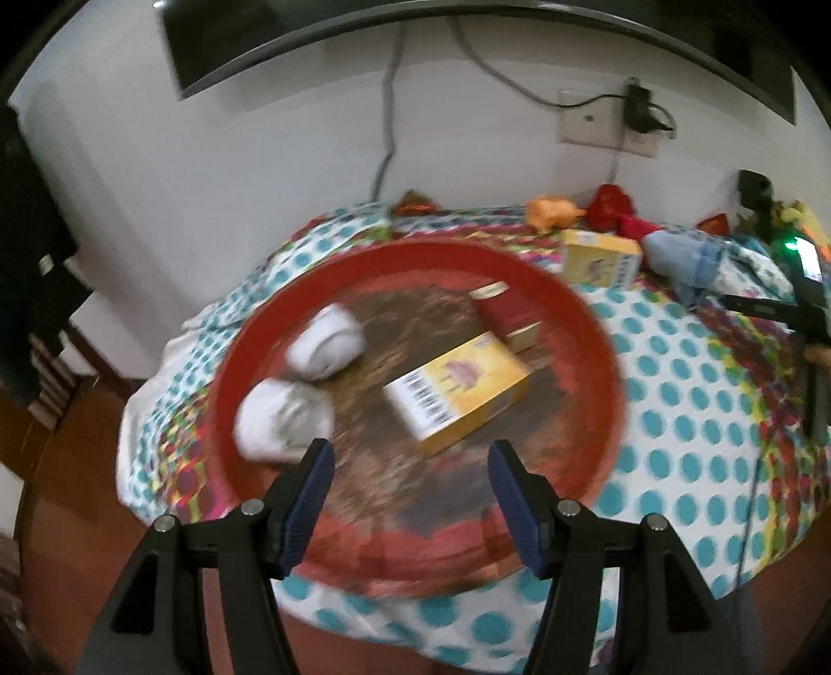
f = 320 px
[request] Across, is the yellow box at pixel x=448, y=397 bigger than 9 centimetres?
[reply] no
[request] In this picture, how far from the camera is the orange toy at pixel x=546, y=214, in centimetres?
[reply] 35.7 centimetres
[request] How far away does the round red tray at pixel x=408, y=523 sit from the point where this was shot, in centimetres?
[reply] 18.5 centimetres
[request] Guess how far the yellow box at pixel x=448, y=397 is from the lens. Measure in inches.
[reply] 8.2 inches
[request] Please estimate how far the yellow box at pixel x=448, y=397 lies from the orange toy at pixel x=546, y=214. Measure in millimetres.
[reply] 300 millimetres
